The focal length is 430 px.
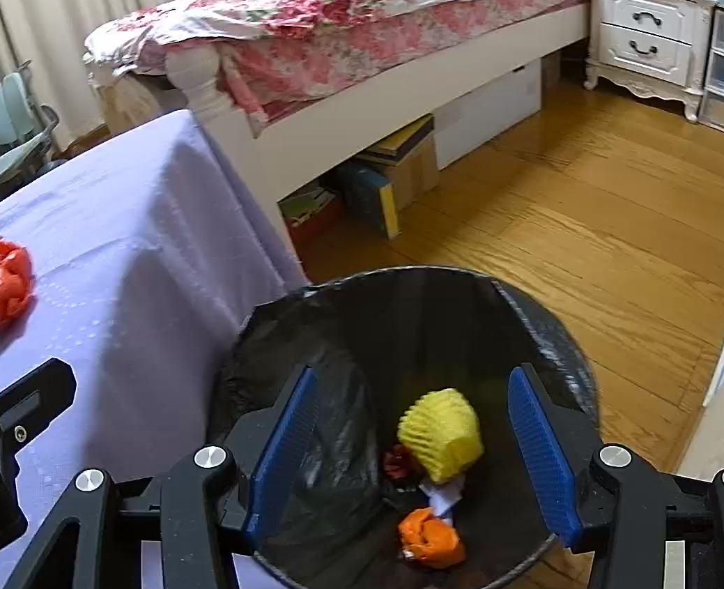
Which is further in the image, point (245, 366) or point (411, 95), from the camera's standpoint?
point (411, 95)

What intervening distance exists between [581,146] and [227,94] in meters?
1.137

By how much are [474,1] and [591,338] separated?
2.979 feet

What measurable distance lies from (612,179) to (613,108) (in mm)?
553

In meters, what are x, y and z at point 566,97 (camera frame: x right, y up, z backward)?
(0.828, 0.815, -1.496)

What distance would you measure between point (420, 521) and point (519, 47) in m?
1.381

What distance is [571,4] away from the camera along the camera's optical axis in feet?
3.988

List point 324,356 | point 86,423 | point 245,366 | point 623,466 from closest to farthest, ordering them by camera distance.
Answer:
1. point 623,466
2. point 86,423
3. point 245,366
4. point 324,356

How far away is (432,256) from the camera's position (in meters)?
1.022

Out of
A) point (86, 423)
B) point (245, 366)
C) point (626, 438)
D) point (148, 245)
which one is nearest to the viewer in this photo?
point (86, 423)

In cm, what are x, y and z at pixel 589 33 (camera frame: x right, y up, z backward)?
(95.2, 112.5, -141.3)

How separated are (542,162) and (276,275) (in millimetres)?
1042

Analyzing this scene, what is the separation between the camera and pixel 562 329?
0.277 metres

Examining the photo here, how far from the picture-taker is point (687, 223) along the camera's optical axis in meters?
0.914

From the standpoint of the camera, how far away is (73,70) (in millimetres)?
2033

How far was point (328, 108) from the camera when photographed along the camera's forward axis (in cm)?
83.8

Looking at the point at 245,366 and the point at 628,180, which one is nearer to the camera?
the point at 245,366

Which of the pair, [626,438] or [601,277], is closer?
[626,438]

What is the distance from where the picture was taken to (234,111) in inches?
26.16

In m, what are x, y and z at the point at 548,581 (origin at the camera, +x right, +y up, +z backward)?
(0.267, -0.450, -0.508)

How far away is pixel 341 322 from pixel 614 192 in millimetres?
1060

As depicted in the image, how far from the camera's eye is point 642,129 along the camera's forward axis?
1256 mm

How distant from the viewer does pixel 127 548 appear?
6.0 centimetres
